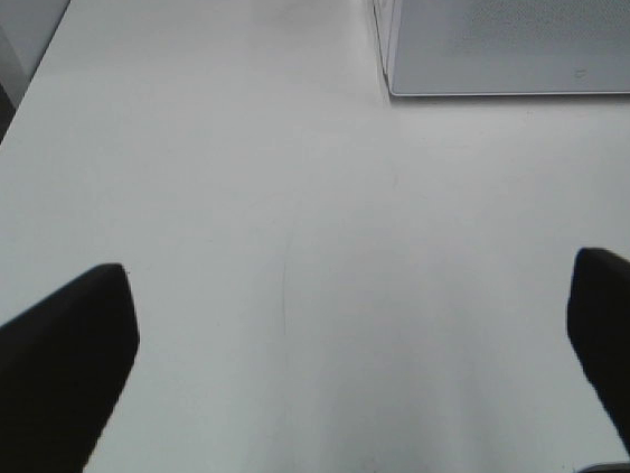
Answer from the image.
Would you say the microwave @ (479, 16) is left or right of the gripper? Right.
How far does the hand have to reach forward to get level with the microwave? 16 in.
